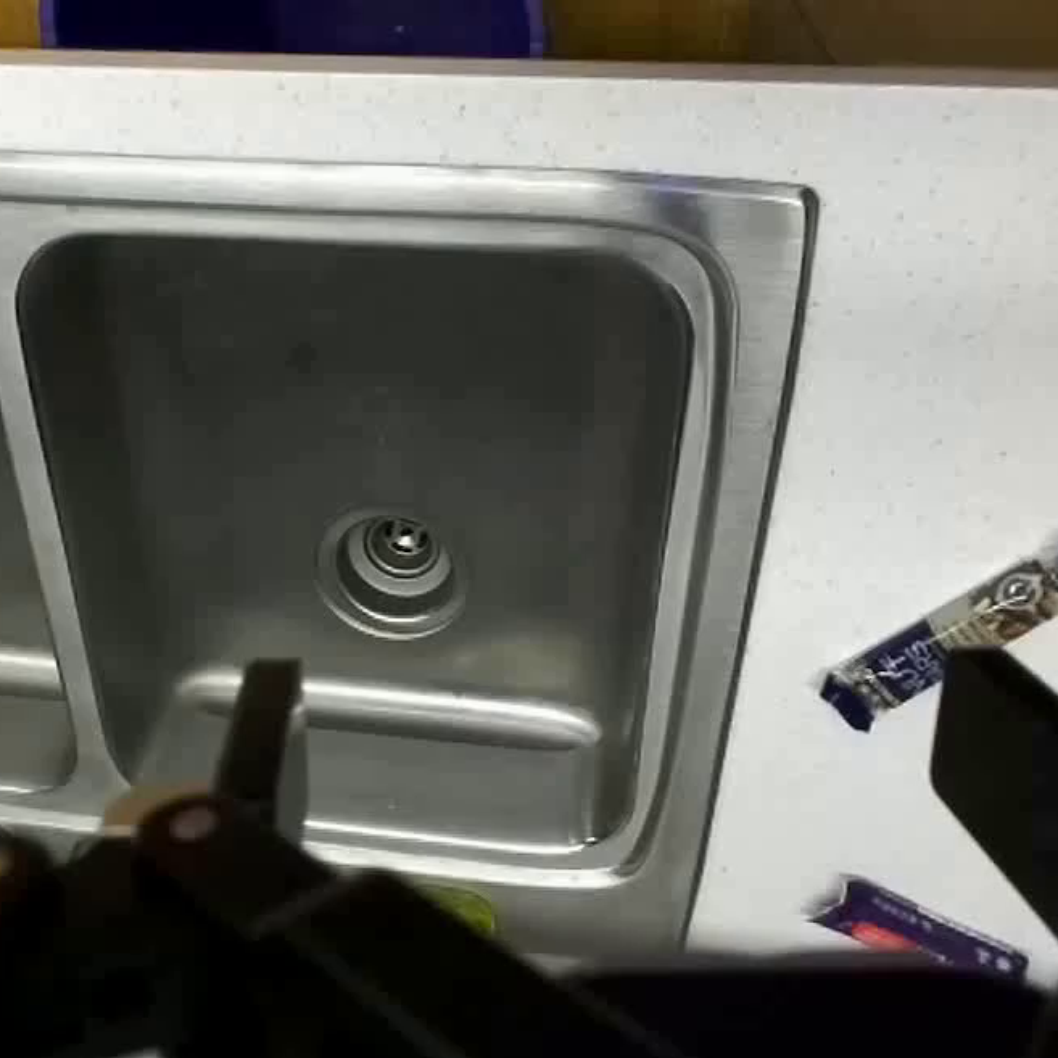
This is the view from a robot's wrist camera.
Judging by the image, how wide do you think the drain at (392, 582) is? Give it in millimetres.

approx. 105 millimetres

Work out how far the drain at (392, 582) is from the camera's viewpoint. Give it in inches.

approx. 34.1 inches

